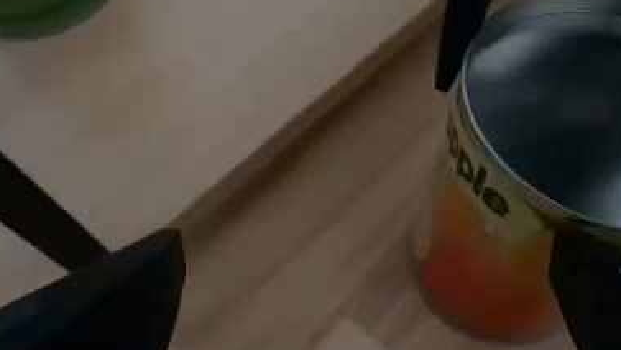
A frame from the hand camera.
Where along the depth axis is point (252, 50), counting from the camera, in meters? 0.207
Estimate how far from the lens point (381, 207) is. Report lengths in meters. 0.217
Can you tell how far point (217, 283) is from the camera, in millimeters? 206
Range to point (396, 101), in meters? 0.244
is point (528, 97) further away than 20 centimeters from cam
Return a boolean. False
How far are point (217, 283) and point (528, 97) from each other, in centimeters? 13.6
